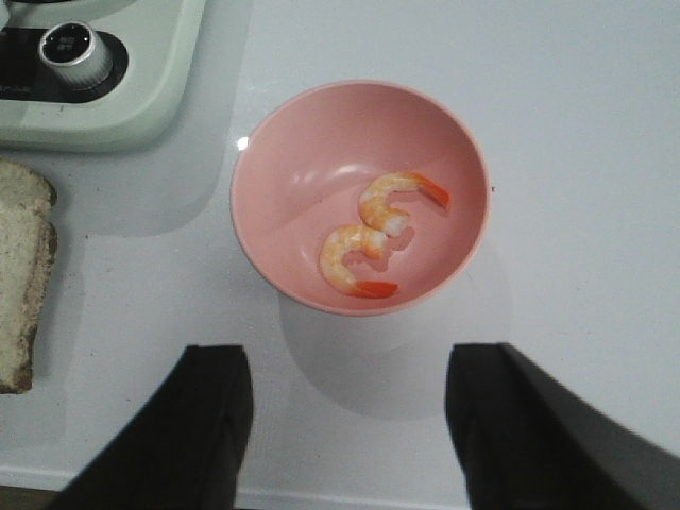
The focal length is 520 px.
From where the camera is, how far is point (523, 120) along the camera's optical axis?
35.8cm

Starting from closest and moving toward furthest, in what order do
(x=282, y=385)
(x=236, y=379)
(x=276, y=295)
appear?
1. (x=236, y=379)
2. (x=282, y=385)
3. (x=276, y=295)

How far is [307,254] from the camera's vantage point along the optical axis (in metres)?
0.315

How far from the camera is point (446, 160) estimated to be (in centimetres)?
30.3

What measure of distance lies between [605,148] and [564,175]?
0.116 ft

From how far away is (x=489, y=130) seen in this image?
0.356m

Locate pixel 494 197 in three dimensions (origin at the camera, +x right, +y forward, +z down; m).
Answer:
(0.101, 0.337, -0.029)

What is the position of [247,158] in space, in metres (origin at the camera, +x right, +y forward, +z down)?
(-0.049, 0.285, -0.046)

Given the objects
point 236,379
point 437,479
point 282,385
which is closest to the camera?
point 236,379

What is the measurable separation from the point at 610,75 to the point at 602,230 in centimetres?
11.9

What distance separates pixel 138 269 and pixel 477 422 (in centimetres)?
28.4

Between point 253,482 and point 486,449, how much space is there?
0.229 metres

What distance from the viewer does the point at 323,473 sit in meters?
0.282

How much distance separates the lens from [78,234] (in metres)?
0.340

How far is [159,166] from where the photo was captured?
356 millimetres

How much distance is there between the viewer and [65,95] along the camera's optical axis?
0.303m

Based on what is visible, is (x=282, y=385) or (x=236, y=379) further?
(x=282, y=385)

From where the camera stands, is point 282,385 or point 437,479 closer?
point 437,479

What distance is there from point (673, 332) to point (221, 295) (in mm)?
264

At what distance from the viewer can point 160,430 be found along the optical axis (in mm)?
85

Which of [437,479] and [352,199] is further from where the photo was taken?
[352,199]

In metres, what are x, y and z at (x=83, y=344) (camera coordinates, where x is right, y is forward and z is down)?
(-0.151, 0.313, 0.061)

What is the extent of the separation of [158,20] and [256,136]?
0.342 ft
